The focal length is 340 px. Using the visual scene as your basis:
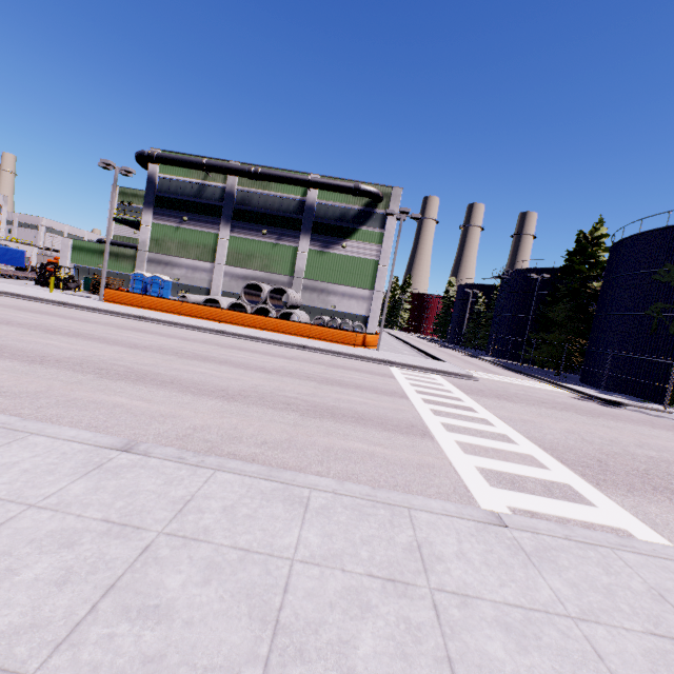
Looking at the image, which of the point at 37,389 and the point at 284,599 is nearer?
the point at 284,599

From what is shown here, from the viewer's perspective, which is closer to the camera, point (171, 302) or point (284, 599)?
point (284, 599)

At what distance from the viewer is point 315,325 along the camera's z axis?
24344 millimetres

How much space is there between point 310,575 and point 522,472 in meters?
5.65

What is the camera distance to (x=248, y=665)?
6.97 ft

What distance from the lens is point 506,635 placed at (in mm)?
2666

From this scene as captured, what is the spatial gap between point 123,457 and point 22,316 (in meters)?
15.3

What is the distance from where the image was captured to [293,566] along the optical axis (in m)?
2.99

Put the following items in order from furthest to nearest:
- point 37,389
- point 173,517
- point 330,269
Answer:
point 330,269 → point 37,389 → point 173,517

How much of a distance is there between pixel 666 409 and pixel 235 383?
23702 mm

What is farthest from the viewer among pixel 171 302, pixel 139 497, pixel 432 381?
pixel 171 302

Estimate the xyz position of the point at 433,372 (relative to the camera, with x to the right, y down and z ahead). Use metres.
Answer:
(5.59, 2.05, 19.55)

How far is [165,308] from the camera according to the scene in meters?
24.8

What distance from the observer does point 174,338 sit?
52.0 feet

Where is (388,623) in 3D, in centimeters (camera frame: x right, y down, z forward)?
(39, 220, 259)

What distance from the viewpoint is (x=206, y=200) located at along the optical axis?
33375 mm

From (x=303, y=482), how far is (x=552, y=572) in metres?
2.87

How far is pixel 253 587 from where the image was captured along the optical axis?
271 centimetres

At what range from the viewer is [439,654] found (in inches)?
95.1

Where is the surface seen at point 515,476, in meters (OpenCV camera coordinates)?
(3.48, 2.72, 6.56)

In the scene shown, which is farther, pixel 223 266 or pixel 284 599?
pixel 223 266

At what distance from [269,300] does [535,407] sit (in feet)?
66.1

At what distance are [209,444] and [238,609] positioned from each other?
345 cm
